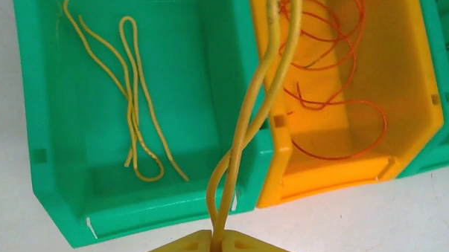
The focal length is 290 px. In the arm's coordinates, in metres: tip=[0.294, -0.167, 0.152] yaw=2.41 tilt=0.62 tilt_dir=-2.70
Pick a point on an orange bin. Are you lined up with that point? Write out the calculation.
Orange bin: at (412, 70)
Going straight down, the gripper lands at: (177, 209)
Offset right in the image ≈ 0.154 m
Offset up in the image ≈ 0.089 m
Image right, in the arm's axes = (cos(yaw), sin(yaw)) = (cos(2.41), sin(2.41)) = (-0.744, 0.668)
Image up, in the arm's axes = (-sin(yaw), cos(yaw)) = (-0.668, -0.744)
Move = offset right × image right + offset up × image up = 0.154 × (-0.744, 0.668) + 0.089 × (-0.668, -0.744) = (-0.174, 0.037) m
New position = tip + move = (0.294, -0.167) + (-0.174, 0.037) = (0.120, -0.130) m
Length of the move = √((-0.174)² + 0.037²) = 0.178 m
Lined up (within 0.02 m)? 0.178 ≥ 0.02, so no
